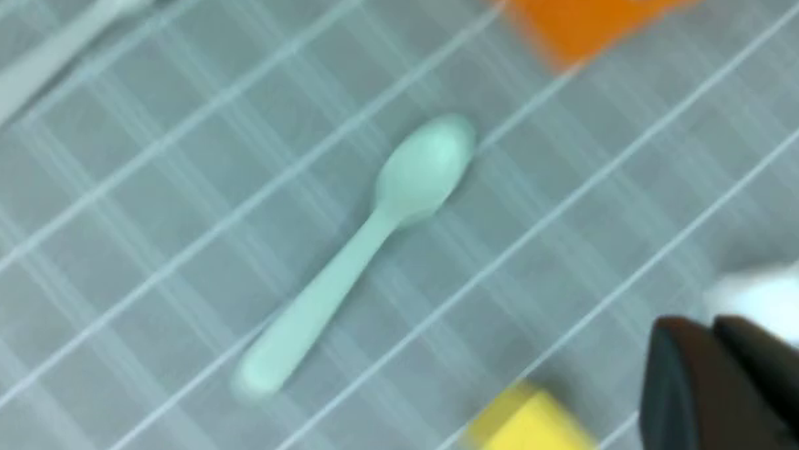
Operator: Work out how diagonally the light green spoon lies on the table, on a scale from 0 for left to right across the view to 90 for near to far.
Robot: 53 deg
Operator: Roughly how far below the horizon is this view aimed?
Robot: 83 deg
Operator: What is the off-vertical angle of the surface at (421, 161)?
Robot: 83 deg
